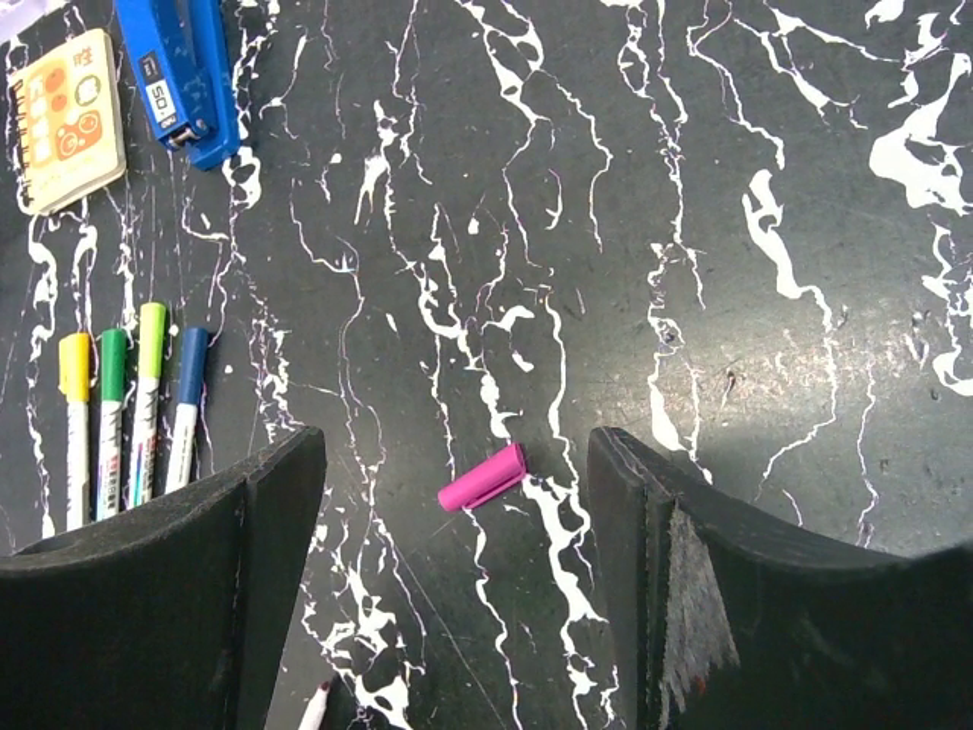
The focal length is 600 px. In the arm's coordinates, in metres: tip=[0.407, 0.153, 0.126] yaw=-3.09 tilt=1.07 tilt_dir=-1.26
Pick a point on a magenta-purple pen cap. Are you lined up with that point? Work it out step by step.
Magenta-purple pen cap: at (505, 467)
Spot straight below the gripper: (570, 444)
Gap right in the image ≈ -0.025 m
Gap up in the image ≈ -0.010 m
Image right, in the arm's axes = (cos(yaw), sin(yaw)) = (cos(-3.09), sin(-3.09)) = (-0.999, -0.052)
Image up, in the arm's axes = (-sin(yaw), cos(yaw)) = (0.052, -0.999)
Move = gap right * image right + gap up * image up = -0.025 * (-0.999, -0.052) + (-0.010) * (0.052, -0.999) = (0.024, 0.011) m
Goal = tip + move = (0.407, 0.153) + (0.024, 0.011) = (0.431, 0.164) m
Length of the move = sqrt(0.024^2 + 0.011^2) = 0.026 m
Lined up (within 0.02 m)? 0.026 >= 0.02, so no
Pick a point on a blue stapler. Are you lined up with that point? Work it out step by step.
Blue stapler: at (180, 76)
Spot straight below the gripper: (570, 444)
Gap right in the image ≈ -0.196 m
Gap up in the image ≈ 0.191 m
Image right, in the arm's axes = (cos(yaw), sin(yaw)) = (cos(-3.09), sin(-3.09)) = (-0.999, -0.052)
Image up, in the arm's axes = (-sin(yaw), cos(yaw)) = (0.052, -0.999)
Move = gap right * image right + gap up * image up = -0.196 * (-0.999, -0.052) + 0.191 * (0.052, -0.999) = (0.206, -0.181) m
Goal = tip + move = (0.407, 0.153) + (0.206, -0.181) = (0.613, -0.028) m
Length of the move = sqrt(0.206^2 + (-0.181)^2) = 0.274 m
Lined up (within 0.02 m)? 0.274 >= 0.02, so no
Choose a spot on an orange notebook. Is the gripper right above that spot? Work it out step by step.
Orange notebook: at (69, 117)
Spot straight below the gripper: (570, 444)
Gap right in the image ≈ -0.316 m
Gap up in the image ≈ 0.206 m
Image right, in the arm's axes = (cos(yaw), sin(yaw)) = (cos(-3.09), sin(-3.09)) = (-0.999, -0.052)
Image up, in the arm's axes = (-sin(yaw), cos(yaw)) = (0.052, -0.999)
Move = gap right * image right + gap up * image up = -0.316 * (-0.999, -0.052) + 0.206 * (0.052, -0.999) = (0.326, -0.189) m
Goal = tip + move = (0.407, 0.153) + (0.326, -0.189) = (0.733, -0.036) m
Length of the move = sqrt(0.326^2 + (-0.189)^2) = 0.377 m
Lined up (within 0.02 m)? 0.377 >= 0.02, so no
